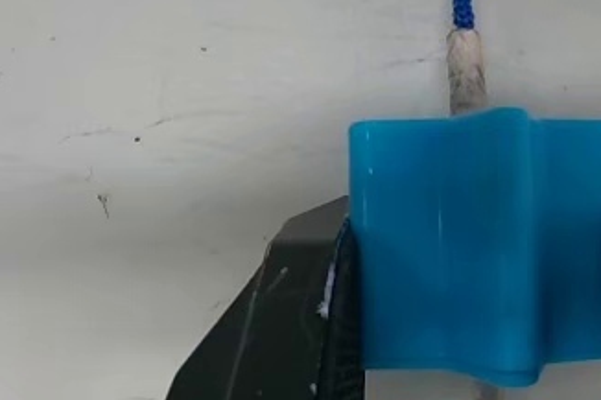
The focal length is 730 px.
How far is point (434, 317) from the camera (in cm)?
8.4
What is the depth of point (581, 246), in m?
0.083
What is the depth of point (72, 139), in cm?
10.9
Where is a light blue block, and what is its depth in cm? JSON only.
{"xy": [483, 242], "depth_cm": 8.0}
